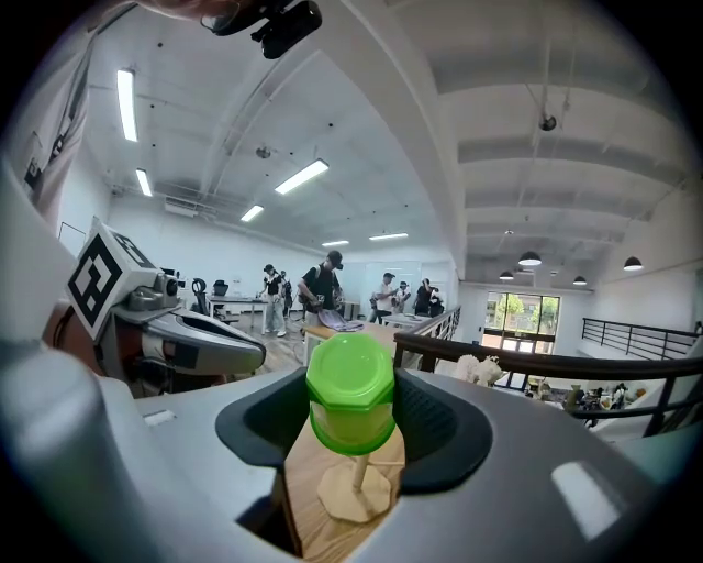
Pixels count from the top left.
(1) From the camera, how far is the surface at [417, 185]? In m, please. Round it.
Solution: 3.3 meters
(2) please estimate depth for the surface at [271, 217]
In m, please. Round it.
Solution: 5.2 meters
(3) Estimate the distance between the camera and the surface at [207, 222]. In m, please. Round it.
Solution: 3.9 meters
